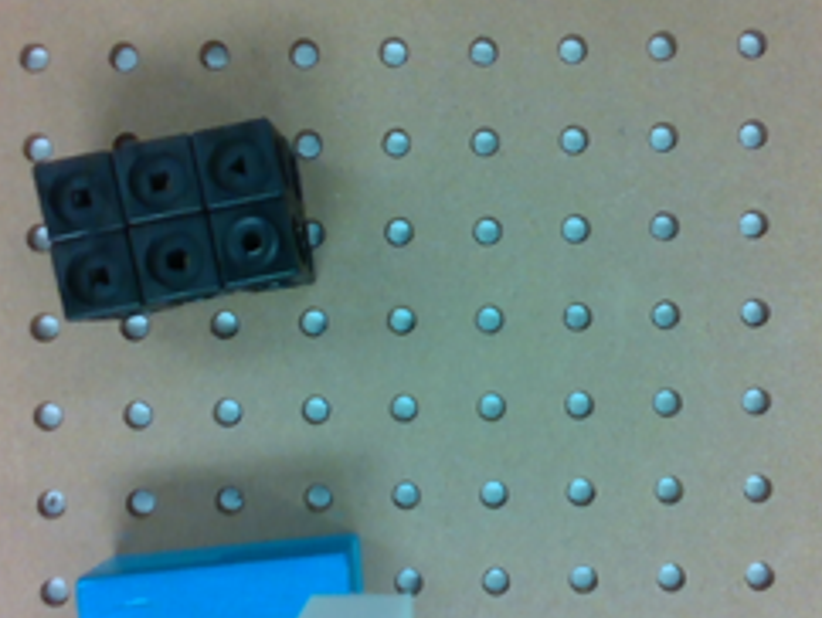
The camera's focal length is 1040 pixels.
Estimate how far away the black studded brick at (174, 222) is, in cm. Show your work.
Real span ≈ 4.0 cm
Opposite edges: (159, 140), (188, 297)
Apparent span = √((188 - 159)² + (297 - 140)²) = 160 px
Distance = focal length · real span / apparent span = 1040 · 4.0 / 160 = 26.0 cm
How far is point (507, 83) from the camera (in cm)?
29.5
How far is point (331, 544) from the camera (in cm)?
28.7
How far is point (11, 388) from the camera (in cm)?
29.6
